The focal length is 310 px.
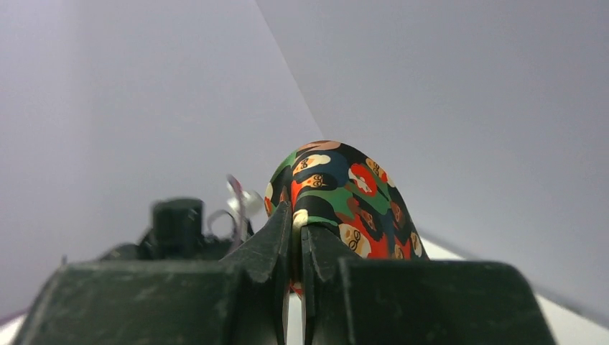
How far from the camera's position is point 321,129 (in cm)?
86.1

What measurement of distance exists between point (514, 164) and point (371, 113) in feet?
0.919

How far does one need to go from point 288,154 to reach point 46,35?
0.544 meters

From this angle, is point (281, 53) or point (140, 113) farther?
point (281, 53)

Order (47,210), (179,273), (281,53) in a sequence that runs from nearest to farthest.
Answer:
(179,273) → (47,210) → (281,53)

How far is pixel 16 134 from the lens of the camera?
544 mm

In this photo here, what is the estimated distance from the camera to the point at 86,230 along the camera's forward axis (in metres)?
0.632

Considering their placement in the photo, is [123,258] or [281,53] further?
[281,53]

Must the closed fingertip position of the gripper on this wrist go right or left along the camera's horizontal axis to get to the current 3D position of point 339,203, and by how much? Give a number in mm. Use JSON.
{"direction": "right", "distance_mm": 20}

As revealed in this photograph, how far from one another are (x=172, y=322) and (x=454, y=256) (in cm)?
80.8

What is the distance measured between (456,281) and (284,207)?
0.104 m

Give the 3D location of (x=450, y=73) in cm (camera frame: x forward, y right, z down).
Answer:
(45.3, 21.7, -14.4)

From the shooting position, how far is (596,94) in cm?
33.2

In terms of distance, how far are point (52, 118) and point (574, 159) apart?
0.825 m

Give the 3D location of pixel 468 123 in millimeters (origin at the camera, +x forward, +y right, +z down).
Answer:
(480, 258, -75)

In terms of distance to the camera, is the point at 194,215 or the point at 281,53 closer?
the point at 194,215

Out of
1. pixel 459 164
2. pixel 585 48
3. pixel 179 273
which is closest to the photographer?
pixel 179 273

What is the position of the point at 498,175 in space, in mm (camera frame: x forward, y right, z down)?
(493, 314, 6)

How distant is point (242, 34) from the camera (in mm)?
710

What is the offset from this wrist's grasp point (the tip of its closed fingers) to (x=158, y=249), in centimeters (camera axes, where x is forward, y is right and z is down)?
(28.4, -19.8, 9.0)

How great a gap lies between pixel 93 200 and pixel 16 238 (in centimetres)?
13.9

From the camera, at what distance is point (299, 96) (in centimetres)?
82.0

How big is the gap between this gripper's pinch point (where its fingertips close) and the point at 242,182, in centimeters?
65.7

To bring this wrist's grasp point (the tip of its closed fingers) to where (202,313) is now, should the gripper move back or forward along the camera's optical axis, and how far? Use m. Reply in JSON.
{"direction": "back", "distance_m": 0.117}

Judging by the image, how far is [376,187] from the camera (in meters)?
0.174

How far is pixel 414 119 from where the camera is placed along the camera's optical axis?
0.565 metres

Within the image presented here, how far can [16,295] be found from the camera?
0.594 meters
